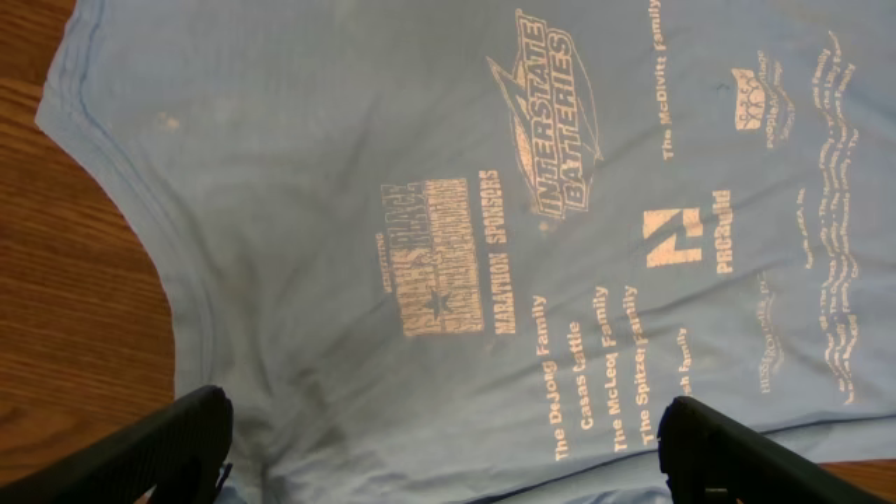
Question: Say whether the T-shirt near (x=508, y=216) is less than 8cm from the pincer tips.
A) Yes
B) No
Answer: B

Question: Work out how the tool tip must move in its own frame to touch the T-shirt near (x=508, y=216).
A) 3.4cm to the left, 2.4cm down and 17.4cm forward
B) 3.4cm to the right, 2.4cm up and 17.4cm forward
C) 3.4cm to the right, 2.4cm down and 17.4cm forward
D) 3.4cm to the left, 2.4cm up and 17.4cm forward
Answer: C

